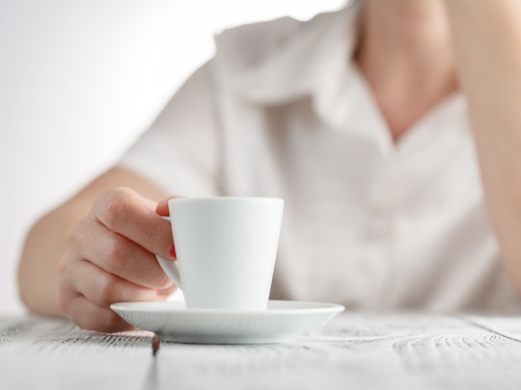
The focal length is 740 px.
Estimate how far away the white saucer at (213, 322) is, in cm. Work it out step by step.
Endpoints: (115, 312), (344, 309)
Actual span: about 14.8 cm
Apparent span = sqrt((344 - 115)^2 + (312 - 309)^2) = 229 px
Distance from the camera = focal length * actual span / apparent span = 740 * 14.8 / 229 = 47.8 cm
